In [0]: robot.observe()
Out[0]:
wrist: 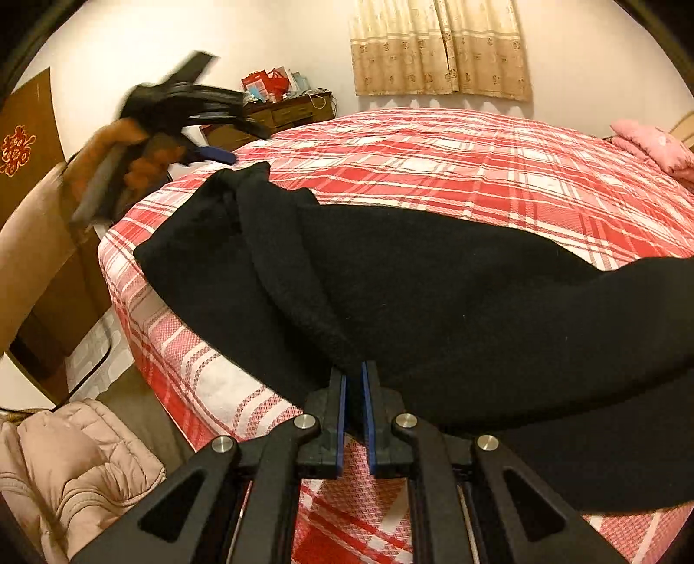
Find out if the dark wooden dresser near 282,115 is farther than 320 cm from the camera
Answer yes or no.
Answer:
No.
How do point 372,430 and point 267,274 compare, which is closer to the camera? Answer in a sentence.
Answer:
Point 372,430 is closest.
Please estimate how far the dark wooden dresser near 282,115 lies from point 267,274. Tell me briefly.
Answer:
~223.5 cm
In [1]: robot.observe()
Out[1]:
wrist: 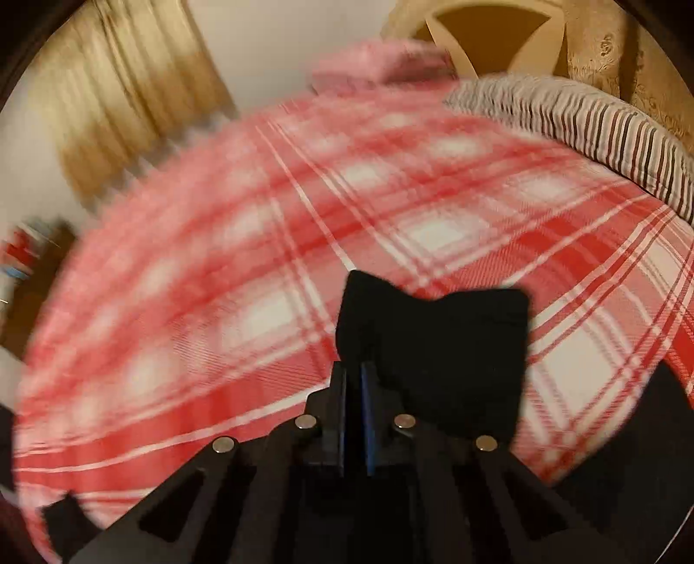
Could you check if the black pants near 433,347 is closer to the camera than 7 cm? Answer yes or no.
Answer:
No.
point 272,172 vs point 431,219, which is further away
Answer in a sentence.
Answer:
The more distant is point 272,172.
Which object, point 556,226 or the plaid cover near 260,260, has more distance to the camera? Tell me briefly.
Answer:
Looks like the plaid cover near 260,260.
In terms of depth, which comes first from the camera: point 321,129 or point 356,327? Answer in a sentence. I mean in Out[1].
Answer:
I'd say point 356,327.
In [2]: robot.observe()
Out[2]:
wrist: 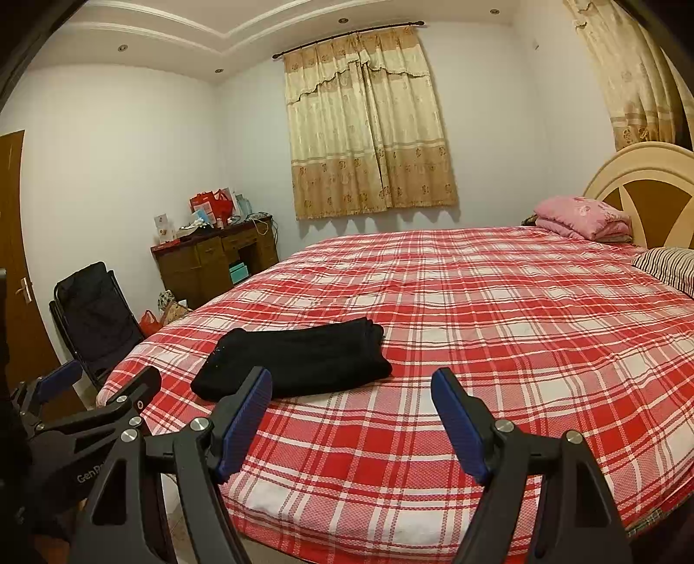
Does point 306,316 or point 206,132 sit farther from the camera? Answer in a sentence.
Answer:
It would be point 206,132.
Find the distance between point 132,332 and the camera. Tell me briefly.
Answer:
Roughly 137.6 cm.
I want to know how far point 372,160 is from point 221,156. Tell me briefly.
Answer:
About 178.6 cm.
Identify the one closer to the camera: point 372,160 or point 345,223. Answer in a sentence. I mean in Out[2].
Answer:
Point 372,160 is closer to the camera.
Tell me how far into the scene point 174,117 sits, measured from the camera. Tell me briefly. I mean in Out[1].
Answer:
Estimated at 128.6 cm.
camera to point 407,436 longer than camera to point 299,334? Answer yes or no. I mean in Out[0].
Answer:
No.
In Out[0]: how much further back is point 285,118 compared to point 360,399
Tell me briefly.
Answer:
Roughly 169.3 cm.
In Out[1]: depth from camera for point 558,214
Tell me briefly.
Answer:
Roughly 21.4 cm from the viewpoint.
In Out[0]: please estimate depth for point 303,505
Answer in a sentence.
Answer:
That's 9.6 cm.
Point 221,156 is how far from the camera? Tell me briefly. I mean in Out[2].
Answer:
Roughly 251.3 cm.
